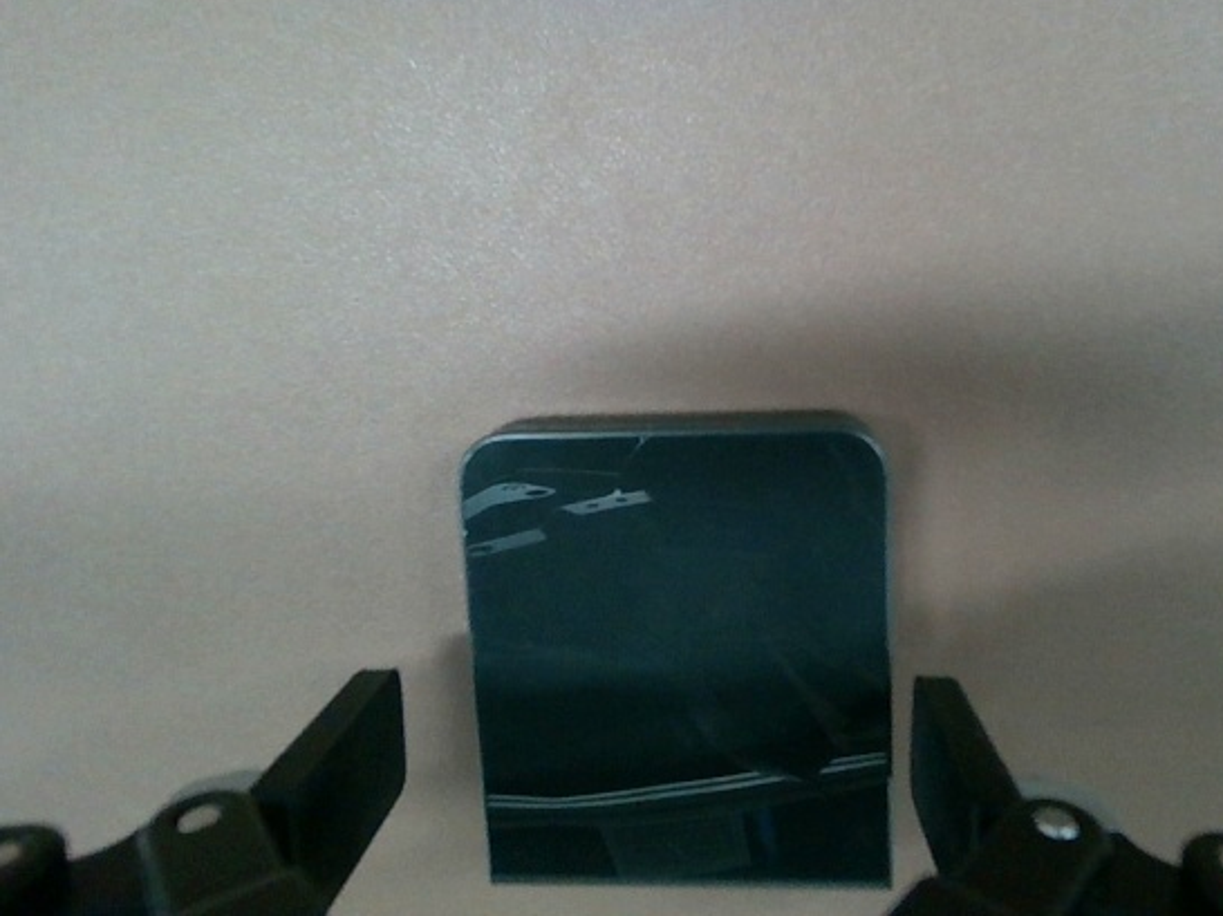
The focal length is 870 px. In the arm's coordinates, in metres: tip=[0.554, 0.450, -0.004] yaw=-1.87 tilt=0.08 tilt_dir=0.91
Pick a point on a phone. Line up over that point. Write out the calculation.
Phone: at (675, 648)
Going straight down, the gripper lands at: (665, 697)
Offset right in the image ~ 0.004 m
Offset up in the image ~ 0.016 m
Image right, in the arm's axes = (cos(yaw), sin(yaw)) = (cos(-1.87), sin(-1.87)) = (-0.295, -0.956)
Image up, in the arm's axes = (-sin(yaw), cos(yaw)) = (0.956, -0.295)
Move = offset right * image right + offset up * image up = 0.004 * (-0.295, -0.956) + 0.016 * (0.956, -0.295) = (0.014, -0.009) m
Target = tip + move = (0.554, 0.450) + (0.014, -0.009) = (0.568, 0.441) m
Length of the move = sqrt(0.014**2 + (-0.009)**2) = 0.017 m
Lined up before the move (within 0.02 m)? 0.017 < 0.02, so yes
